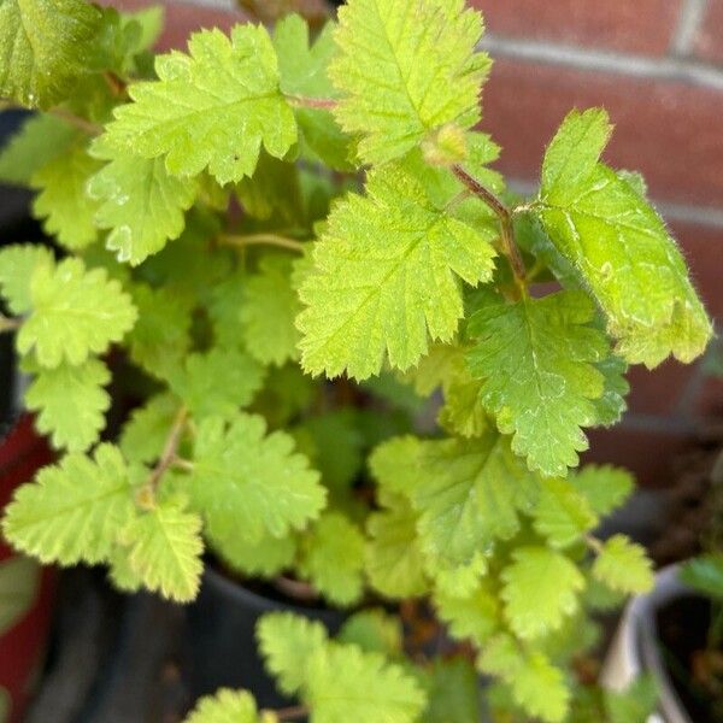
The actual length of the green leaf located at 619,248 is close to 2.6 inches.
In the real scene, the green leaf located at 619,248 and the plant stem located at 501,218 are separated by 1.6 inches, point to point.
